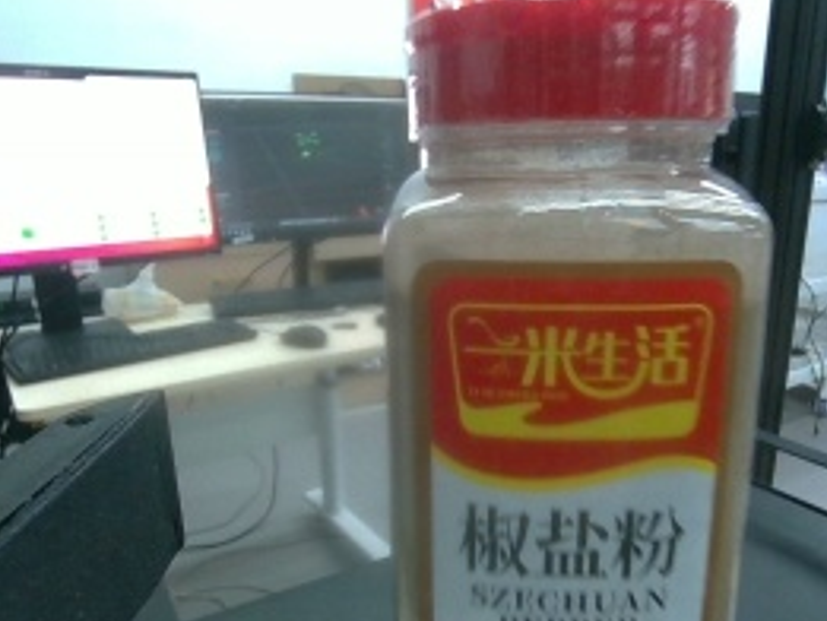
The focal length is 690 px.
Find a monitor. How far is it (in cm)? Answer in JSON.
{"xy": [7, 169], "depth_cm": 119.7}
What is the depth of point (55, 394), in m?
1.05
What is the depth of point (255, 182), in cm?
145.6
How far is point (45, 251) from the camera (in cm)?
125.4
